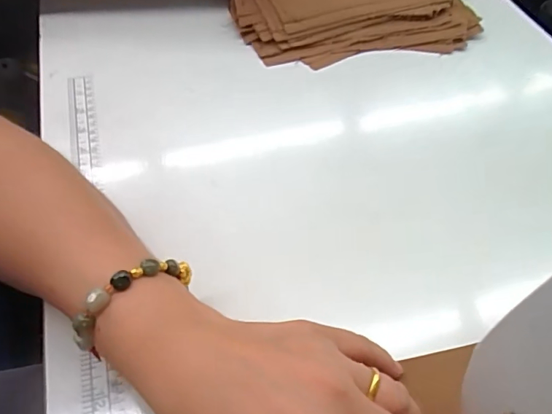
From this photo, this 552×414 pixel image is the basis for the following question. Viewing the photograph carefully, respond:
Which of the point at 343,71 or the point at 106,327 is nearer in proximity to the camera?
the point at 106,327

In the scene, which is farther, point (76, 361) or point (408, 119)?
point (408, 119)

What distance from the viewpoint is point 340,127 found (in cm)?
50.3

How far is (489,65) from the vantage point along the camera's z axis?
493 mm

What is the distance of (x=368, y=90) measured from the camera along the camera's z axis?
0.494 meters

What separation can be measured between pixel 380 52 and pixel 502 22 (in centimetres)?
15.9

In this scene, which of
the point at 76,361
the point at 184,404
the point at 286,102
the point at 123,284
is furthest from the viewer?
the point at 286,102

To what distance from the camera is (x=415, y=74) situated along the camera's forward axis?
494 mm

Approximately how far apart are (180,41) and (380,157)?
24.7 centimetres

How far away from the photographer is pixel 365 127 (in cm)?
51.1

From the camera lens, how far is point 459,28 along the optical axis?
1.656 feet

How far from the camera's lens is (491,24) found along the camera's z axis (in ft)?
1.742

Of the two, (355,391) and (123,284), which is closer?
(355,391)

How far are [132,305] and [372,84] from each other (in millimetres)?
362

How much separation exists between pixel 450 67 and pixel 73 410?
46.4cm

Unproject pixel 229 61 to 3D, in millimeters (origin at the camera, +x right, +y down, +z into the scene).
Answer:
(-46, -144, 468)

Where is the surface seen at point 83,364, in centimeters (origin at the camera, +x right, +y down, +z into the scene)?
(-11.4, 9.4, 26.8)

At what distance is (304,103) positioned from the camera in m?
0.480

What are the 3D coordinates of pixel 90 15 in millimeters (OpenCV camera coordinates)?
(-196, -202, 499)

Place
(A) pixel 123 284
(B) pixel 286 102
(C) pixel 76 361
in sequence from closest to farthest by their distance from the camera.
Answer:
(A) pixel 123 284 → (C) pixel 76 361 → (B) pixel 286 102

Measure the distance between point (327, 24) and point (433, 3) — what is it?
0.124 m

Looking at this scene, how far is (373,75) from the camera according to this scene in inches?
19.25

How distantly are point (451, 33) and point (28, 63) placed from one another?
61.0 cm
